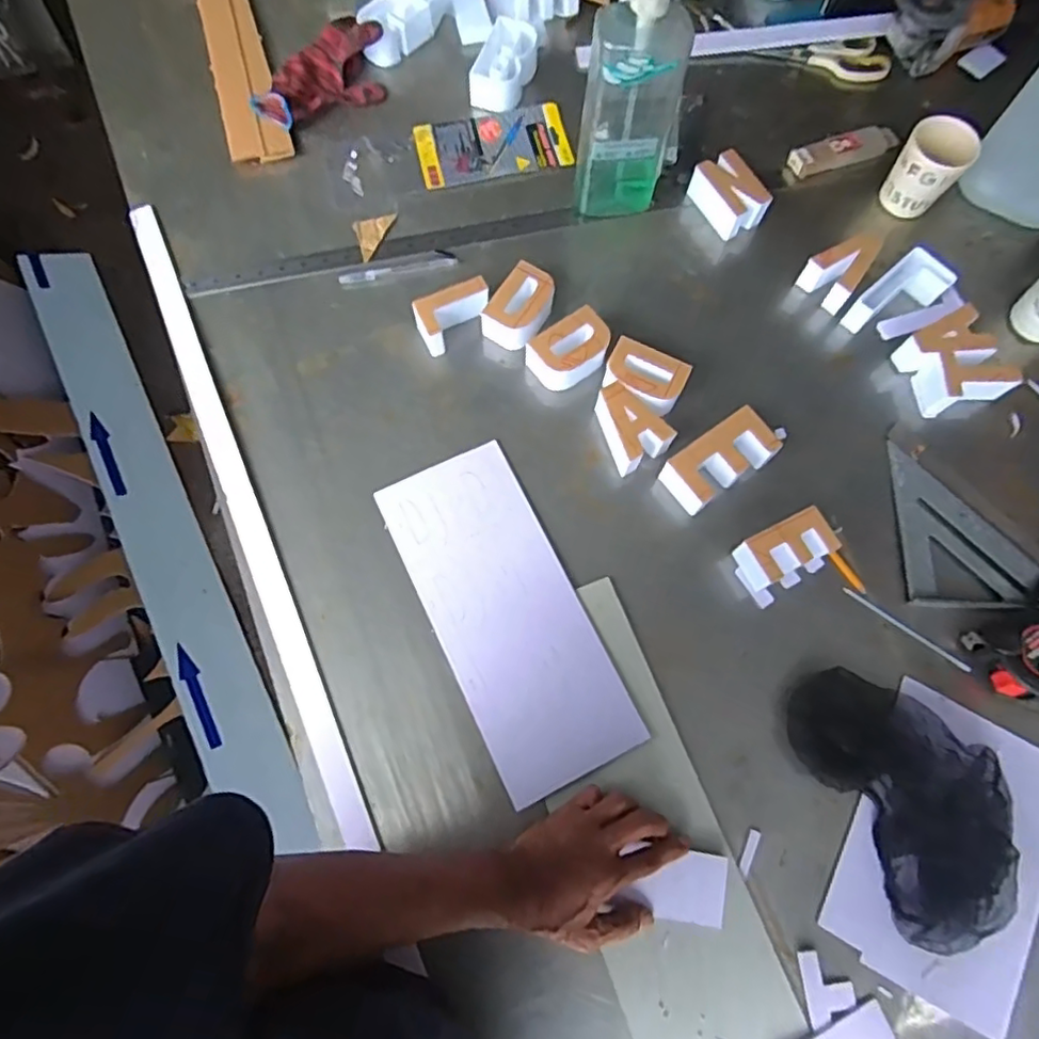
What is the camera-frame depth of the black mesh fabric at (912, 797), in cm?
58.0
